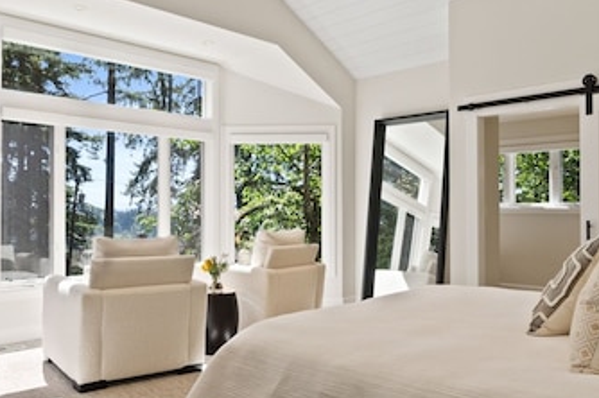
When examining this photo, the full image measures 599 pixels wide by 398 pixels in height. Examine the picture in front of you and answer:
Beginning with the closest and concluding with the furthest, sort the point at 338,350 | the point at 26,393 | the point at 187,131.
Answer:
the point at 338,350 < the point at 26,393 < the point at 187,131

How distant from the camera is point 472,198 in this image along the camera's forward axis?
5106 millimetres

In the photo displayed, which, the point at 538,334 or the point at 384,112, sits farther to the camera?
the point at 384,112

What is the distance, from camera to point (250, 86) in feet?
22.5

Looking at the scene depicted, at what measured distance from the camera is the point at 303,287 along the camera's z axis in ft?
17.4

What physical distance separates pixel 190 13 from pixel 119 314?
8.93ft

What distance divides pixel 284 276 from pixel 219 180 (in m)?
2.02

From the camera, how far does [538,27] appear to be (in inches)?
187

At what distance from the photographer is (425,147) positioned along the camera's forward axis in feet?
20.3

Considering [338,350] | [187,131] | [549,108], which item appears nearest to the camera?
[338,350]

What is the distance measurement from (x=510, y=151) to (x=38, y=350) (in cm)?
570

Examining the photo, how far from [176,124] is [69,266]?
6.20ft

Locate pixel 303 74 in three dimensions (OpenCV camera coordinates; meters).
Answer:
(0.03, -1.28, 6.27)

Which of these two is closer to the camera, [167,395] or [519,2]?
[167,395]

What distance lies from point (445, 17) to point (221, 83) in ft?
8.45

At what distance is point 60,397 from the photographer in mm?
3448

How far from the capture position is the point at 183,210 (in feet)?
21.6

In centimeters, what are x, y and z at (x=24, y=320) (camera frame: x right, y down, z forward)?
(-232, 102, 493)

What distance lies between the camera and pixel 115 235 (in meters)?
5.89

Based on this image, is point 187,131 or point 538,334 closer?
point 538,334

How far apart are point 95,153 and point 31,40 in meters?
1.19

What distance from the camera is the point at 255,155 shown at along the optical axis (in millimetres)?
6937

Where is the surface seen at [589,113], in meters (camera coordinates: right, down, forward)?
(2.04, -0.60, 4.50)
